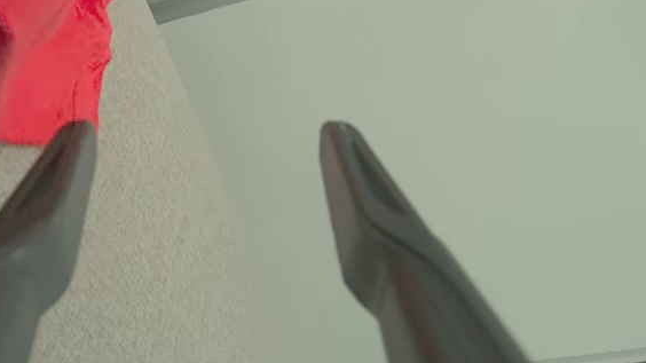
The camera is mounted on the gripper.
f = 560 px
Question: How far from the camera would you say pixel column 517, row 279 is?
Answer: ~46.2 inches

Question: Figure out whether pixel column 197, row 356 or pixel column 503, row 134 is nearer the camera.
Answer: pixel column 197, row 356

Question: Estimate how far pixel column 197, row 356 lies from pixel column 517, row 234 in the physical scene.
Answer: ~32.8 inches

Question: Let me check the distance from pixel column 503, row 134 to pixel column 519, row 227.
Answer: ~8.4 inches

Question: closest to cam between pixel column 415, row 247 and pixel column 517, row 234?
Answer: pixel column 415, row 247

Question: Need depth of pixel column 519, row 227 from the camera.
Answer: ~42.6 inches

